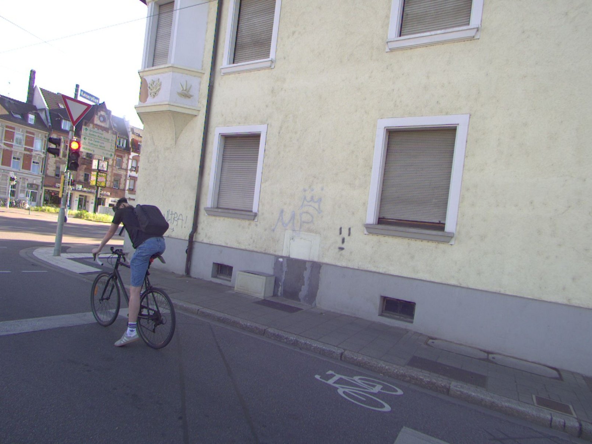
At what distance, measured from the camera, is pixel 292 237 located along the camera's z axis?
764 cm

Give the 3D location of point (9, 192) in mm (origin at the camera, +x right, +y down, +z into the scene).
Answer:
(-42899, -4306, 52846)

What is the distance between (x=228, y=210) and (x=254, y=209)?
2.89 ft

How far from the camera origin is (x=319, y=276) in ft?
23.8

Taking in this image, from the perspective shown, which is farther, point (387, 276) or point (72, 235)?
point (72, 235)

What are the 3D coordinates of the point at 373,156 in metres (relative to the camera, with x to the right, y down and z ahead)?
(1.45, -1.17, 6.94)

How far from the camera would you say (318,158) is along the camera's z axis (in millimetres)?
7467

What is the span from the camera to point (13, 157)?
4947 centimetres

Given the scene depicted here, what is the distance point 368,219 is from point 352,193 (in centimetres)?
59

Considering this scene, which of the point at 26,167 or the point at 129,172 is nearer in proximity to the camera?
the point at 26,167

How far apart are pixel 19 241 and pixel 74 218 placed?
2183 cm

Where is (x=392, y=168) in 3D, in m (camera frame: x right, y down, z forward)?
(1.79, -0.96, 6.93)

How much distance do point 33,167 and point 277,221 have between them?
60765 mm

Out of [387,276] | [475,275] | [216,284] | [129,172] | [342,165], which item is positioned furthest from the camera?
[129,172]

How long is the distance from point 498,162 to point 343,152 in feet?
8.63

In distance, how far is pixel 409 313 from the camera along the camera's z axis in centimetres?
895

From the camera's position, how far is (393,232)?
21.5ft

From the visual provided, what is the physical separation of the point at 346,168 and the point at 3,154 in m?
58.6

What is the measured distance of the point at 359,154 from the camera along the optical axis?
23.2 ft

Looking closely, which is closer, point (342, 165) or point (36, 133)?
point (342, 165)

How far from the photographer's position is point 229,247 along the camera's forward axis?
8389mm

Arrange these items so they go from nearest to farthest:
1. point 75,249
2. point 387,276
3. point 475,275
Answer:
1. point 475,275
2. point 387,276
3. point 75,249

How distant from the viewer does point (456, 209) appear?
6.21 metres
